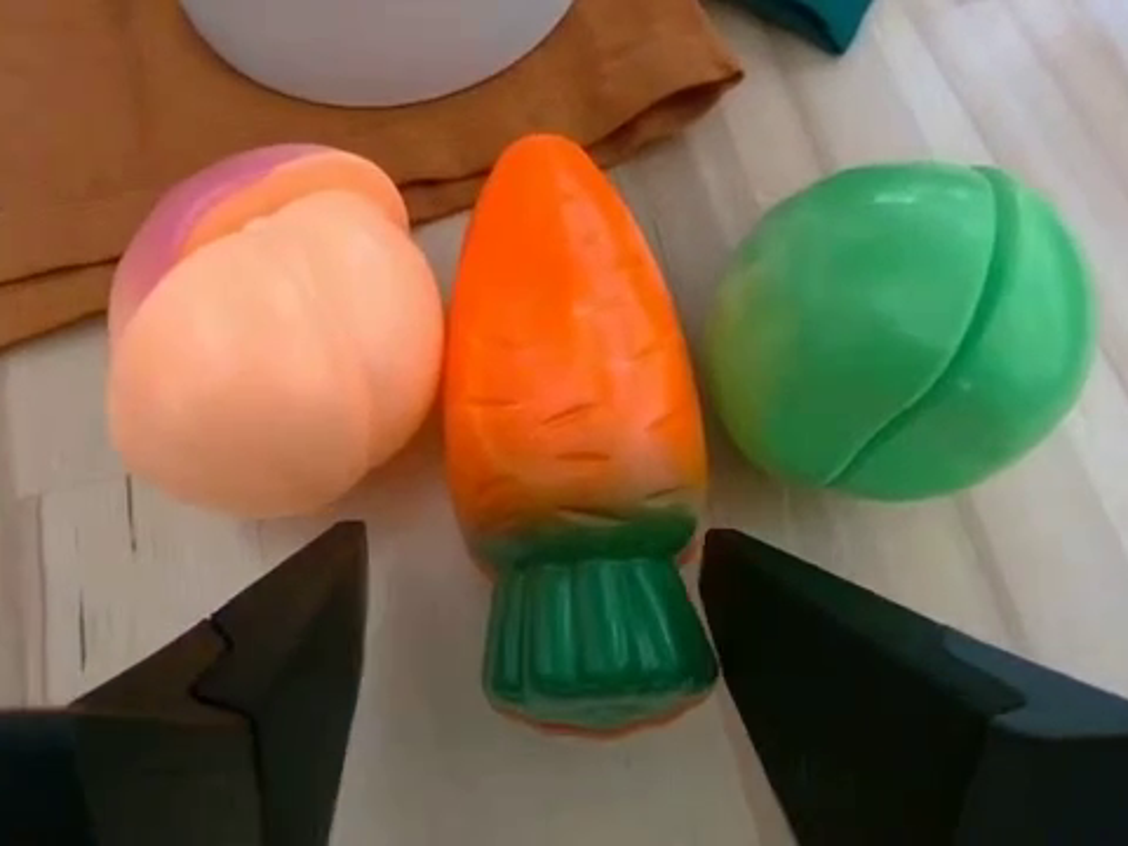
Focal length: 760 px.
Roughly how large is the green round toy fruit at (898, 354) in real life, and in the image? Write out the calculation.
Actual size ~ 4.6 cm
Opposite edges: (898, 165), (898, 499)
Apparent size = 499 - 165 = 334 px
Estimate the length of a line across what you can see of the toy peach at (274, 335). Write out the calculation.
Actual size ~ 5.3 cm
Opposite edges: (274, 146), (274, 515)
Apparent size = 515 - 146 = 369 px
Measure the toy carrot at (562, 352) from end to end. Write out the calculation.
Actual size ~ 9.0 cm
Opposite edges: (535, 136), (609, 728)
Apparent size = sqrt((609 - 535)**2 + (728 - 136)**2) = 597 px
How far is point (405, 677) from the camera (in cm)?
12.5
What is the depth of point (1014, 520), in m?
0.13
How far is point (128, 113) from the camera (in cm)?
15.6
